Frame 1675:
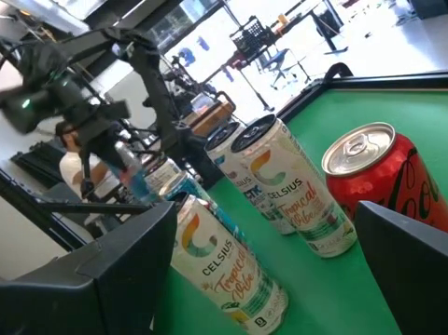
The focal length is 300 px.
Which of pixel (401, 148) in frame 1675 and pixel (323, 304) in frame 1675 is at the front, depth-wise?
pixel (401, 148) in frame 1675
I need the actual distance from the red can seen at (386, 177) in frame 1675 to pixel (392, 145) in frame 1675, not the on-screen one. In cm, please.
2.2 cm
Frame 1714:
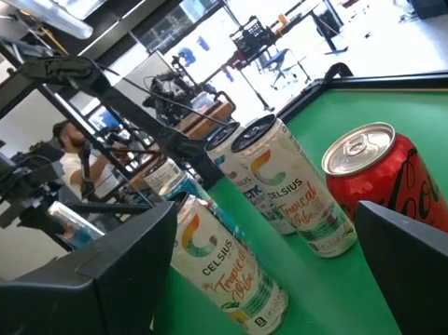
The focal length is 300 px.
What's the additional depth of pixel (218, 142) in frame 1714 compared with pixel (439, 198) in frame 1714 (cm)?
17.8 cm
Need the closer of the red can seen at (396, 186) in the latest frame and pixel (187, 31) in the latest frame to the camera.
the red can seen at (396, 186) in the latest frame
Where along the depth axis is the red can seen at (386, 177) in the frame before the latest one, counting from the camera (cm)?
18.8 cm
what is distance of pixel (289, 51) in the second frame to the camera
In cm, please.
343.3 cm
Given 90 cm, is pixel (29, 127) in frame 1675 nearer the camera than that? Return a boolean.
true
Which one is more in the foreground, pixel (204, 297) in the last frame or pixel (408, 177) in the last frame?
pixel (408, 177) in the last frame
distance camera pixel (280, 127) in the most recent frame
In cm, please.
28.2 cm
